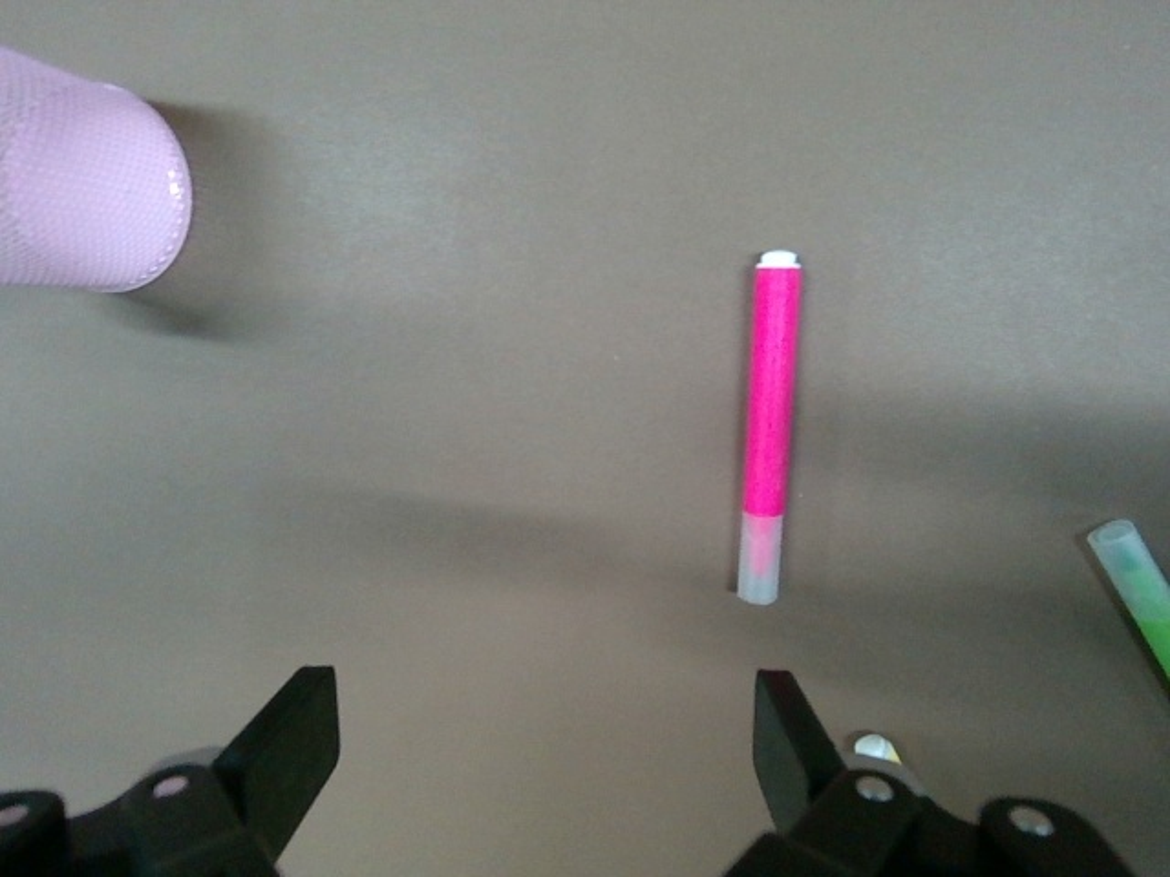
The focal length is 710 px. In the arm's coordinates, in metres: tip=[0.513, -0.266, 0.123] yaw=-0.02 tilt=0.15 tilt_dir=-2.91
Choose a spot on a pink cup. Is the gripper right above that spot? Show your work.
Pink cup: at (95, 181)
Spot straight below the gripper: (609, 560)
Error right in the picture ~ -0.165 m
Error up in the picture ~ 0.145 m
Picture right, in the arm's axes = (cos(yaw), sin(yaw)) = (cos(-0.02), sin(-0.02)) = (1.000, -0.020)
Picture up, in the arm's axes = (-sin(yaw), cos(yaw)) = (0.020, 1.000)
Move = error right * picture right + error up * picture up = -0.165 * (1.000, -0.020) + 0.145 * (0.020, 1.000) = (-0.162, 0.148) m
New position = tip + move = (0.513, -0.266) + (-0.162, 0.148) = (0.351, -0.118) m
Distance to move = sqrt((-0.162)**2 + 0.148**2) = 0.219 m
Lined up (within 0.02 m)? 0.219 >= 0.02, so no
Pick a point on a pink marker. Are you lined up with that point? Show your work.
Pink marker: at (777, 273)
Spot straight below the gripper: (609, 560)
Error right in the picture ~ 0.064 m
Error up in the picture ~ 0.111 m
Picture right, in the arm's axes = (cos(yaw), sin(yaw)) = (cos(-0.02), sin(-0.02)) = (1.000, -0.020)
Picture up, in the arm's axes = (-sin(yaw), cos(yaw)) = (0.020, 1.000)
Move = error right * picture right + error up * picture up = 0.064 * (1.000, -0.020) + 0.111 * (0.020, 1.000) = (0.066, 0.110) m
New position = tip + move = (0.513, -0.266) + (0.066, 0.110) = (0.579, -0.156) m
Distance to move = sqrt(0.066**2 + 0.110**2) = 0.128 m
Lined up (within 0.02 m)? 0.128 >= 0.02, so no
